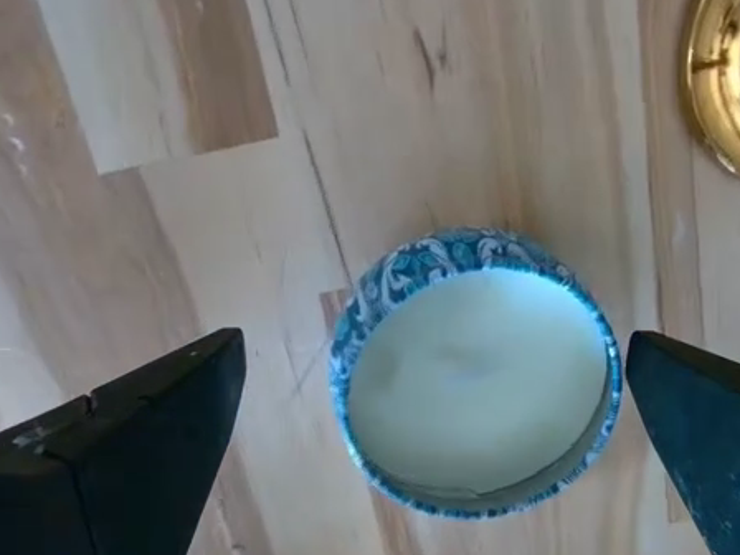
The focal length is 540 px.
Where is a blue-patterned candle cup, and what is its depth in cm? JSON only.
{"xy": [478, 374], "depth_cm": 11.2}
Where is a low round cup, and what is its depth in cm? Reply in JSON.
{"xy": [456, 251], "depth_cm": 10.4}
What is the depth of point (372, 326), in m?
0.101
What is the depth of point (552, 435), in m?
0.115
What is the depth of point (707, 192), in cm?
13.5
